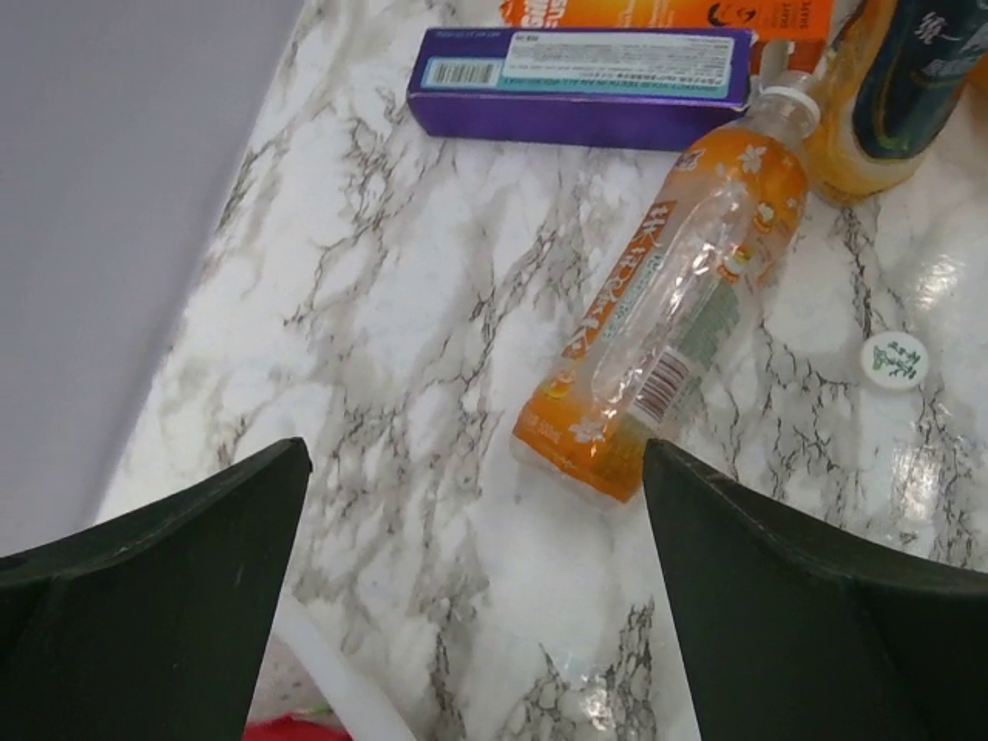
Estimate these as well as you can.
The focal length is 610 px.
**Question:** Which vertical edge of the frame is not the closest one to the white cap near (893,355), left or right?
**Answer:** Left

**Question:** Which of the white cap near (893,355) or the bottle near (715,232) could be photographed in full against the smaller backdrop?
**Answer:** The white cap

**Question:** If the bottle near (715,232) were laid flat and centered on top of the white cap near (893,355), would it overhang the edges?
**Answer:** Yes

**Question:** In image terms, which way, right or left, should the gripper shift to go from the white cap near (893,355) over to the marble?
**Answer:** Left

**Question:** Pushed sideways the short way to the frame's border, which border does the bottle near (715,232) hit, right or left?
**Answer:** Right

